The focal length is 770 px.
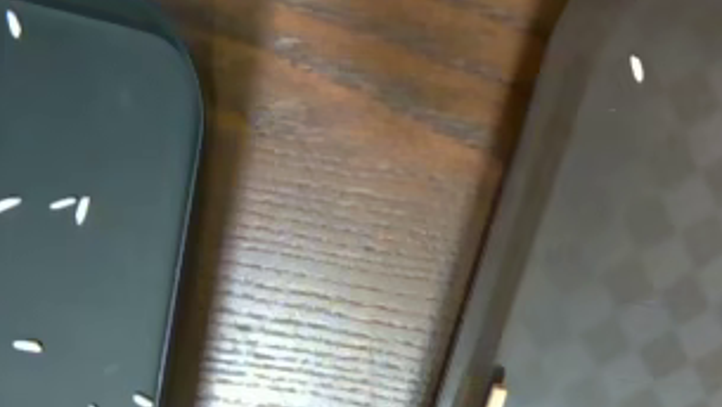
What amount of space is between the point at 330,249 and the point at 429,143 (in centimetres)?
3.8

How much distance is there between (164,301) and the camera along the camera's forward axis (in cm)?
20.8

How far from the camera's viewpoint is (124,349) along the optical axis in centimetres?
21.0

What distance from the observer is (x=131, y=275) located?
8.14 inches

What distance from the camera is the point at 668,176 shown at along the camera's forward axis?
19.8cm

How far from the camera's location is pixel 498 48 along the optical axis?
0.646ft

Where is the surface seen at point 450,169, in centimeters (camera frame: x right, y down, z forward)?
(2.4, -0.9, 20.3)

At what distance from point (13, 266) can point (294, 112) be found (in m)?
0.079

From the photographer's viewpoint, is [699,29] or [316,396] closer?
[699,29]

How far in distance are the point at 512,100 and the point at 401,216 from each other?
0.138ft

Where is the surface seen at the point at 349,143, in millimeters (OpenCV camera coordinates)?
(-2, -15, 203)

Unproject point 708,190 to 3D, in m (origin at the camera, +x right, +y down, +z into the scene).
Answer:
(0.095, -0.004, 0.198)

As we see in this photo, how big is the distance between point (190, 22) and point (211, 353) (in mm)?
84

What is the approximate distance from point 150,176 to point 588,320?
119 millimetres

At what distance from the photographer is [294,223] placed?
206mm

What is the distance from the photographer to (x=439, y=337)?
21.0 cm

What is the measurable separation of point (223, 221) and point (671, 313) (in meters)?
0.124

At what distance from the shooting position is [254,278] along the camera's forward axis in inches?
8.24

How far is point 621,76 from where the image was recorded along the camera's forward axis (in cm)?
19.4
